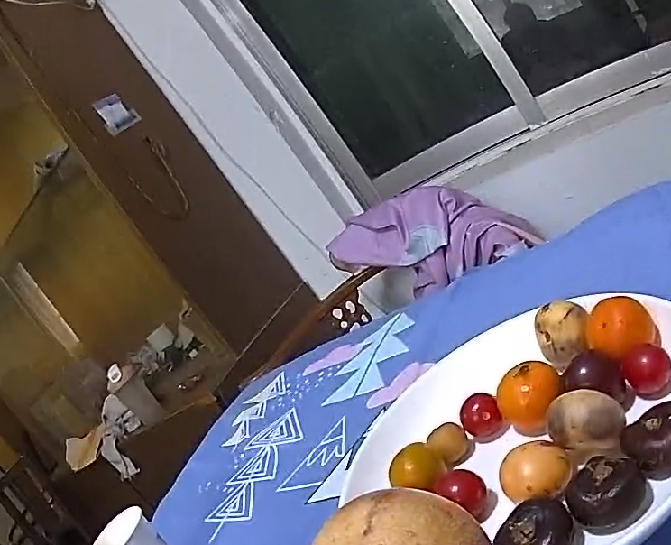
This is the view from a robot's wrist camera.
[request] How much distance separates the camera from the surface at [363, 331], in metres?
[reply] 0.707m
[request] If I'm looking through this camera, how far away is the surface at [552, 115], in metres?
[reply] 1.347m
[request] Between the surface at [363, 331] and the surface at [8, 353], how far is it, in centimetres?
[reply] 166.2cm
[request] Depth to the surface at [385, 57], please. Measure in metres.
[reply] 1.487m
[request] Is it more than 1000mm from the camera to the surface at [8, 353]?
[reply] yes
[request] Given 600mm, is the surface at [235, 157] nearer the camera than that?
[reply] no
